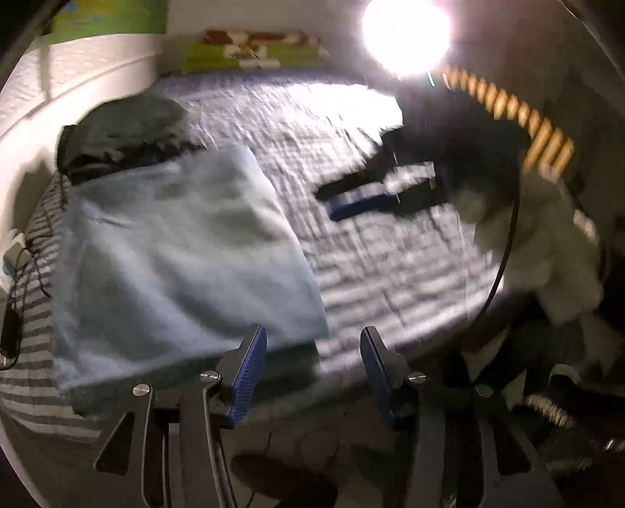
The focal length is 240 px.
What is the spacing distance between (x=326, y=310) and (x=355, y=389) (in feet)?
0.29

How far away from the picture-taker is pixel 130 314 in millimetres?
180

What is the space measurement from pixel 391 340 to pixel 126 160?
18.70 inches

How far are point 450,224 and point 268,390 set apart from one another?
370 millimetres

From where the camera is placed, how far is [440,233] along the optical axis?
1.129 feet

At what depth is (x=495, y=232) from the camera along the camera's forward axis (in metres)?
0.16

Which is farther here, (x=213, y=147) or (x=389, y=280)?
(x=213, y=147)

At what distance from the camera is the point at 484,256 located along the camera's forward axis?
329 mm

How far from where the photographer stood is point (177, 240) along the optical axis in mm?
235

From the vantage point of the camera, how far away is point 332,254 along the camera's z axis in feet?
0.99

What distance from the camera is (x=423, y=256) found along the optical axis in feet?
1.04

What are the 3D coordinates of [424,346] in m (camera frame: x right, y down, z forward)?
(0.125, 0.092, 0.238)

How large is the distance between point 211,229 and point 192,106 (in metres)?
0.68

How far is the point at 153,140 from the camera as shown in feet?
0.99

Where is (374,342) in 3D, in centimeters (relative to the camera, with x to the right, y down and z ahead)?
(2.9, 3.6, 10.5)

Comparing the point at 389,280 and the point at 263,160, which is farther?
the point at 263,160

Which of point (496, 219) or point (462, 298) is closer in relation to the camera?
point (496, 219)
